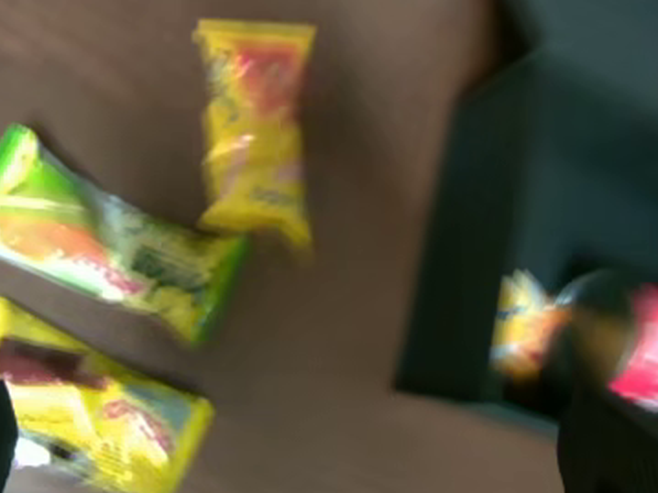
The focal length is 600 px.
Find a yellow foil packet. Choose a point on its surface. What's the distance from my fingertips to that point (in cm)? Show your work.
Where the fingertips would meet: pixel (277, 413), depth ≈ 9.5 cm
Yellow foil packet: pixel (114, 427), depth ≈ 24.8 cm
Ahead = object depth - fingertip depth = 24.8 - 9.5 = 15.3 cm
Right of the fingertips ≈ -7.0 cm
Down from the fingertips ≈ 6.1 cm
Distance = √(ahead² + right² + down²) = √(15.3² + (-7.0)² + 6.1²) = 17.9 cm
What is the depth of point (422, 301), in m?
0.325
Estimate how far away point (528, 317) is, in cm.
34.5
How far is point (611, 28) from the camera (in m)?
0.403
